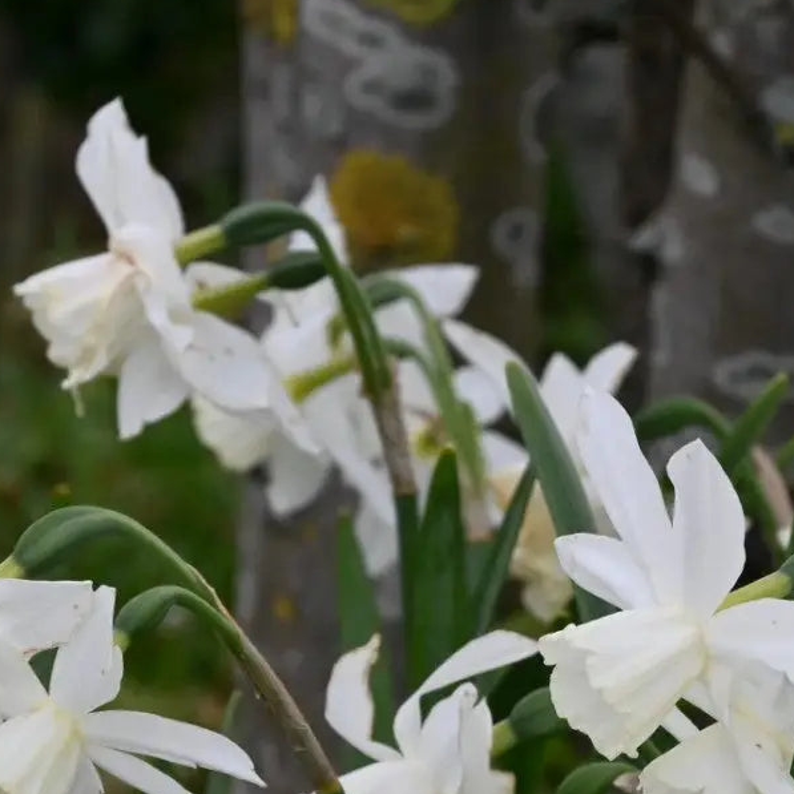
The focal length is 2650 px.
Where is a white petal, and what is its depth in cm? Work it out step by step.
Pixel: (631, 492)
Edge pixels: (585, 391), (676, 599)
Size in the image = √((676 - 585)² + (599 - 391)²) = 227 px
Real size ≈ 3.1 cm
Depth = focal length · real size / size in the image = 2650 · 3.1 / 227 = 36.2 cm
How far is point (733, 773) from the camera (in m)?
0.355
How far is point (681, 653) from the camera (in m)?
0.360
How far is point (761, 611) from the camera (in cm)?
35.6
